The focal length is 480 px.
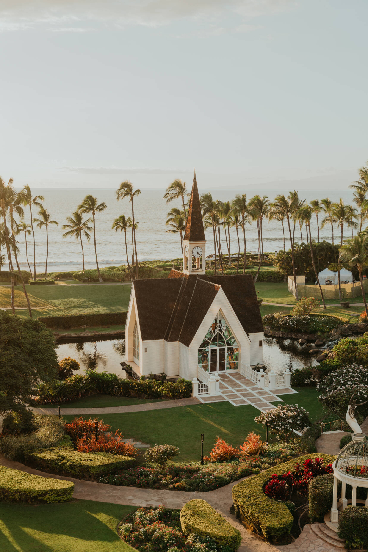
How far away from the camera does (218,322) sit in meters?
34.2

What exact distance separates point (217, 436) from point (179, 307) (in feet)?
42.2

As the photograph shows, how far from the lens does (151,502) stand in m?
17.8

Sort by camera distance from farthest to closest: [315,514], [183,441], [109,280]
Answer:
[109,280]
[183,441]
[315,514]

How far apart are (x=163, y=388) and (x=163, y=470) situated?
36.4 feet

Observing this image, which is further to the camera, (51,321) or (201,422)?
(51,321)

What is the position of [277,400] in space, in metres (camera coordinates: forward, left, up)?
(30.44, -5.91, -7.83)

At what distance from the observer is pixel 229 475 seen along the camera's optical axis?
19781 millimetres

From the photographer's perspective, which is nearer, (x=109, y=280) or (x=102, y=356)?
(x=102, y=356)

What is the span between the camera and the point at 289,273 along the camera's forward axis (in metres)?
73.9

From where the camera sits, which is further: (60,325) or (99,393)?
(60,325)

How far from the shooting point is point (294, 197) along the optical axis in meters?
58.4

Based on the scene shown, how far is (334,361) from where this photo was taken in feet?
111

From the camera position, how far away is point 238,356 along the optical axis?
35.4 meters

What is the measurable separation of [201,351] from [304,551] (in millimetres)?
20167

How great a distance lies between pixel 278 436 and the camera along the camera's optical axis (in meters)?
24.1

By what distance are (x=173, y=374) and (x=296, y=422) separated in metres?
13.6

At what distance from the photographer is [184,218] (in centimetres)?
6556

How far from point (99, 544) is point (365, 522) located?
8063 millimetres

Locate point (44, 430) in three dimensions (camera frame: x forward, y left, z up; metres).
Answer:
(22.58, 6.51, -7.25)

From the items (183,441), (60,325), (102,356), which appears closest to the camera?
(183,441)

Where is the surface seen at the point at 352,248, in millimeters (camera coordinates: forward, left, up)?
(44531, -15533, 2519)

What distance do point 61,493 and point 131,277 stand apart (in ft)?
161
